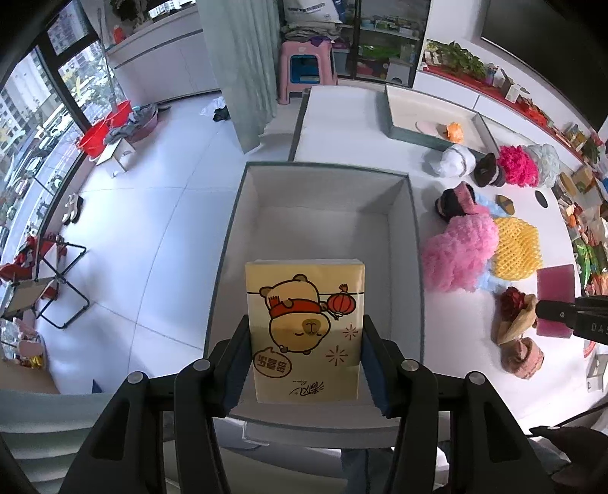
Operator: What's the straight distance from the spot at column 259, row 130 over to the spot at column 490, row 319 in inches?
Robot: Around 52 inches.
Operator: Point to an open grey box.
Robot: column 415, row 244
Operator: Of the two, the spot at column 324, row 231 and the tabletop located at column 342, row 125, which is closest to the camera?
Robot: The spot at column 324, row 231, it seems.
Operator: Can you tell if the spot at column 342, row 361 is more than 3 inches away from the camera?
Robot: yes
